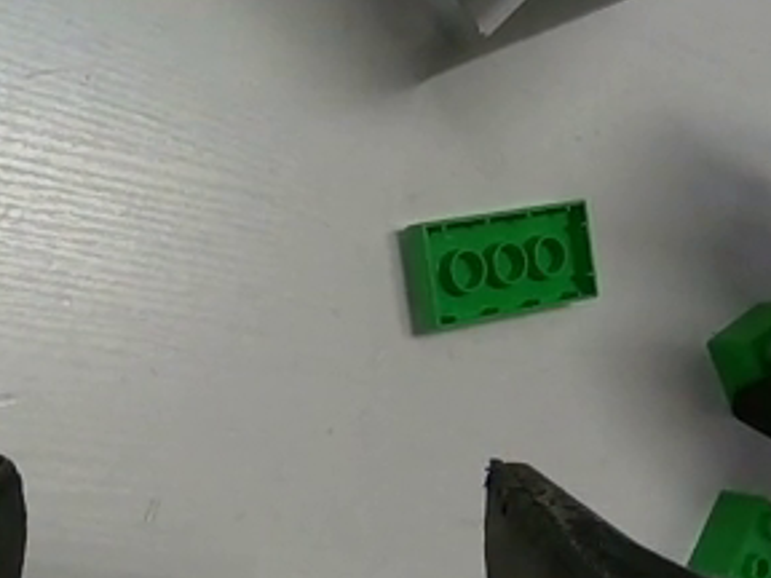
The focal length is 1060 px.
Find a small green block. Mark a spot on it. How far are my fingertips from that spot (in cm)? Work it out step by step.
Where the fingertips would meet: at (249, 484), depth ≈ 14.9 cm
Small green block: at (526, 260), depth ≈ 32.4 cm
Ahead = object depth - fingertip depth = 32.4 - 14.9 = 17.5 cm
Right of the fingertips ≈ 7.9 cm
Down from the fingertips ≈ -4.9 cm
Distance = √(ahead² + right² + down²) = √(17.5² + 7.9² + (-4.9)²) = 19.8 cm
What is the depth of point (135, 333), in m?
0.28
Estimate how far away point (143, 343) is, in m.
0.28
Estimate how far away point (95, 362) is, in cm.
27.4
